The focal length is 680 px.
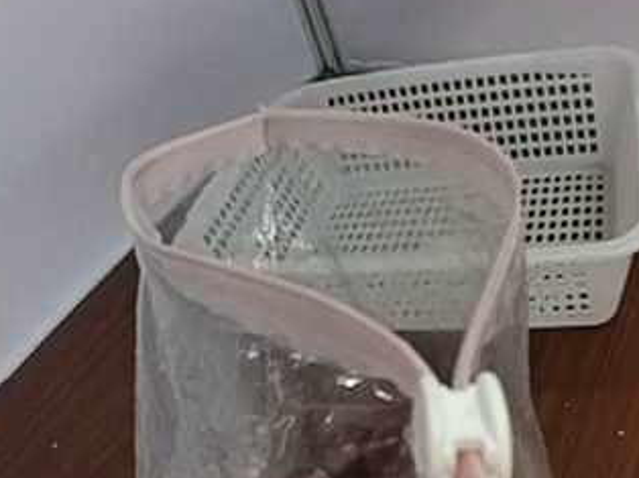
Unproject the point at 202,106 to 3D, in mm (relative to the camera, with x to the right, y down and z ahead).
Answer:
(-148, -161, 835)

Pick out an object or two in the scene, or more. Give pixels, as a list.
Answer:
- pinkish-white zipper [279,289]
- white slider [462,434]

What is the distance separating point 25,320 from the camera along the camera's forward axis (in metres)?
0.682

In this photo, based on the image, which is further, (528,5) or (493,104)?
(528,5)

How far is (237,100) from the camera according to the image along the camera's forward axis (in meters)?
0.875

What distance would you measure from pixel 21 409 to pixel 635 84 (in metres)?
0.605

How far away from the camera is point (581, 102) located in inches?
21.56

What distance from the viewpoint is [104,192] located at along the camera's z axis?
74.2 cm

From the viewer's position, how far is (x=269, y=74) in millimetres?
914

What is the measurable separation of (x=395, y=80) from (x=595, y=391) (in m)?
0.337

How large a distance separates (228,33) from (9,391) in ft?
1.652

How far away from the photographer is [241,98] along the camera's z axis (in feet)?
2.880

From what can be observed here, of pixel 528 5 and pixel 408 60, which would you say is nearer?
pixel 528 5

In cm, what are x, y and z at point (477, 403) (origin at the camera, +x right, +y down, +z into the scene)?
(1.4, 1.5, 6.1)

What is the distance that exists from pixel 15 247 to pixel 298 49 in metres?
0.487

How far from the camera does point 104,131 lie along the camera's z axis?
732mm

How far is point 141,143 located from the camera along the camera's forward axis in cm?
77.3

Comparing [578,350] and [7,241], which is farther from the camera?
[7,241]
